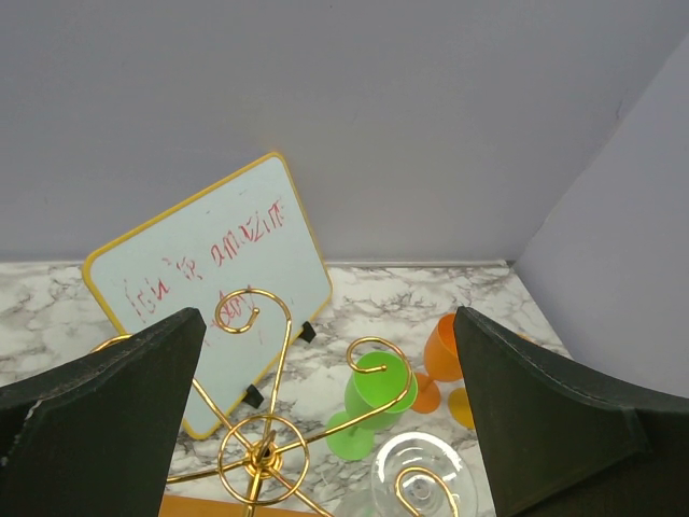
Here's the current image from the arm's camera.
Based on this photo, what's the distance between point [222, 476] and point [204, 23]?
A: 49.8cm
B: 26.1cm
A: 49.8cm
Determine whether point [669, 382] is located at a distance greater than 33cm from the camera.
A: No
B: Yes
B: Yes
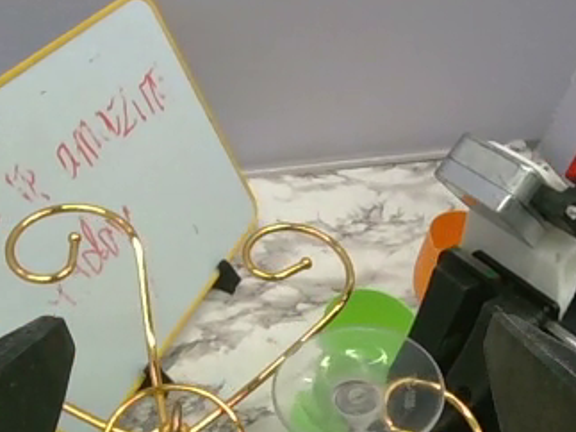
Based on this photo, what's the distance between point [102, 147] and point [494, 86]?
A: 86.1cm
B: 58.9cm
B: 58.9cm
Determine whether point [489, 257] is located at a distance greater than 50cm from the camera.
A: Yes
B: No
B: No
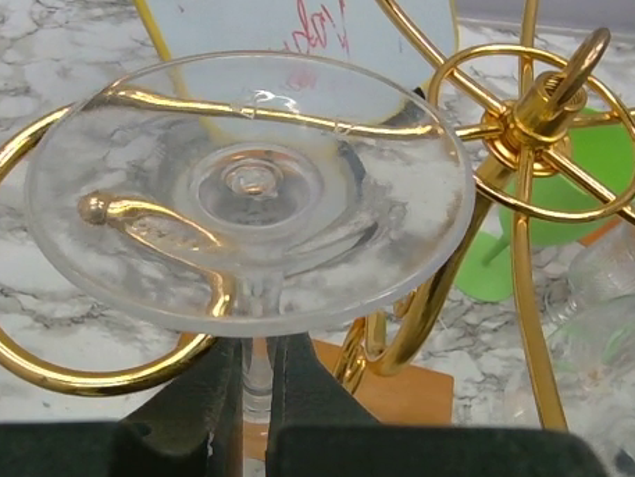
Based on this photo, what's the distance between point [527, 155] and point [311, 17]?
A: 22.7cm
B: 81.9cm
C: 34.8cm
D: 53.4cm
C: 34.8cm
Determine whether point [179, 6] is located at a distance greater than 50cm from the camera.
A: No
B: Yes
A: No
